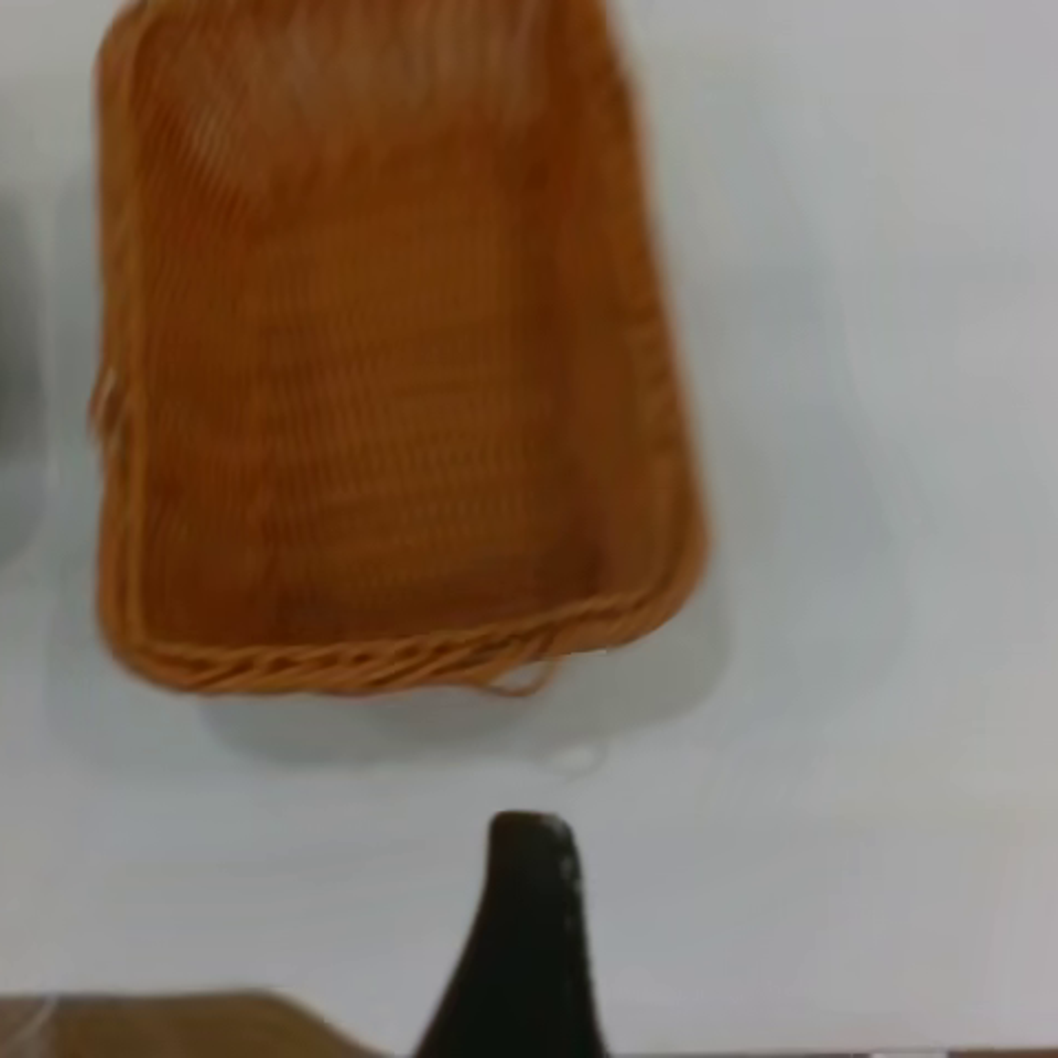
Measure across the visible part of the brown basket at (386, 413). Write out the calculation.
Physical size ≈ 20.0 cm
Opposite edges: (104, 346), (671, 346)
Size in pixels = 671 − 104 = 567 px
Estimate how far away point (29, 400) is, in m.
0.570
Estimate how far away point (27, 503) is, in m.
0.551
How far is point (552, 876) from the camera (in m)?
0.109
